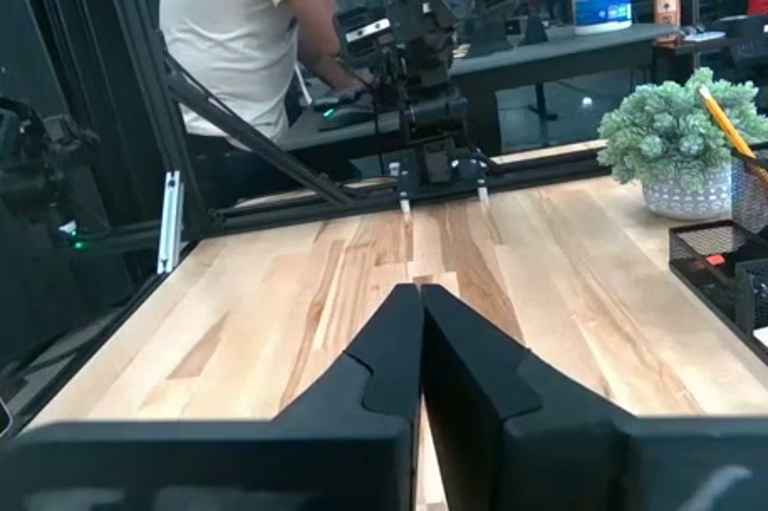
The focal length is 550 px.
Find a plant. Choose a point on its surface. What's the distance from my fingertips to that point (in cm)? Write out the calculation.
Where the fingertips would meet: pixel (426, 304), depth: about 10.9 cm
Plant: pixel (668, 143), depth: about 50.2 cm
Ahead = object depth - fingertip depth = 50.2 - 10.9 = 39.3 cm
Right of the fingertips: about 26.3 cm
Down from the fingertips: about -8.2 cm
Distance = sqrt(ahead^2 + right^2 + down^2) = sqrt(39.3^2 + 26.3^2 + (-8.2)^2) = 48.0 cm
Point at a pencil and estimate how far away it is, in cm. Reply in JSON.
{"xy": [723, 123], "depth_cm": 46.0}
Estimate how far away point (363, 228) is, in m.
0.707
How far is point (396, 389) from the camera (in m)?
0.064
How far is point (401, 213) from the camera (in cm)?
73.4
